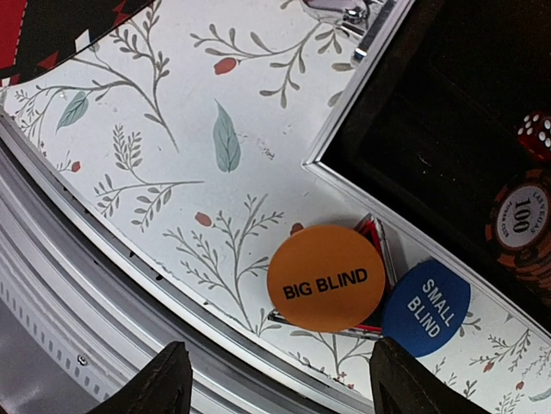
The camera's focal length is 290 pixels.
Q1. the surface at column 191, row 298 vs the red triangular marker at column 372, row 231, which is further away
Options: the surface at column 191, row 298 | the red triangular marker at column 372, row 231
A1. the surface at column 191, row 298

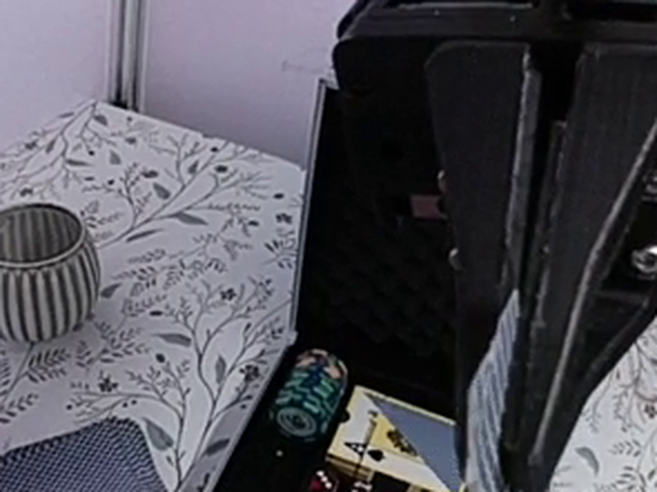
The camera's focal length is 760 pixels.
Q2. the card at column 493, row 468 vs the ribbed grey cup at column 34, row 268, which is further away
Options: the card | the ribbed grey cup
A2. the ribbed grey cup

